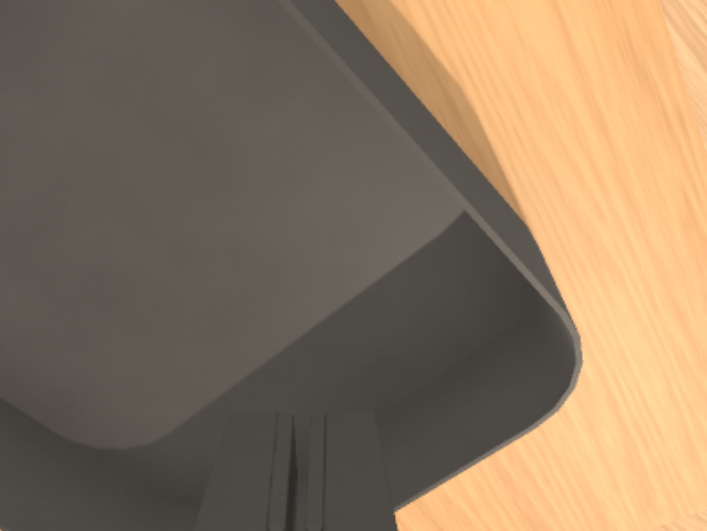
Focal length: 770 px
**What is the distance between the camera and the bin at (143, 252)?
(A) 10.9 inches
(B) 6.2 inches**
A

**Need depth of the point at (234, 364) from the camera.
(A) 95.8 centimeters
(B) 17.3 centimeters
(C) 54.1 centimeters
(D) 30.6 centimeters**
D

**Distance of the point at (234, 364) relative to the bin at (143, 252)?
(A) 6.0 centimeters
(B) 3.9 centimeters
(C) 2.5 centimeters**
A

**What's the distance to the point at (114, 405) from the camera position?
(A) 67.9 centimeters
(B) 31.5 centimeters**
B

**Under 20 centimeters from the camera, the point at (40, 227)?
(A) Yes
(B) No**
B

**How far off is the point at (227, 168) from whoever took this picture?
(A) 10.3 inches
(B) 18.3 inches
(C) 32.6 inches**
A

